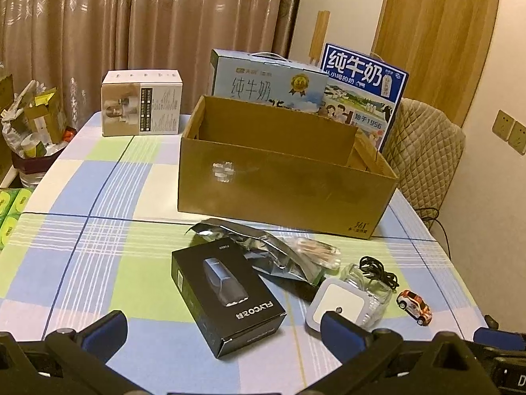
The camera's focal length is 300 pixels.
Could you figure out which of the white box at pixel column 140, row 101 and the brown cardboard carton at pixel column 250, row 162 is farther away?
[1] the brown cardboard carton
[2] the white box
2
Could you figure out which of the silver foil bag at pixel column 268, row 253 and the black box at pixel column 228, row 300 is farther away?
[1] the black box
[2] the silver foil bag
2
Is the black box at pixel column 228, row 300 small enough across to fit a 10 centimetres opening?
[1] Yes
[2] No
1
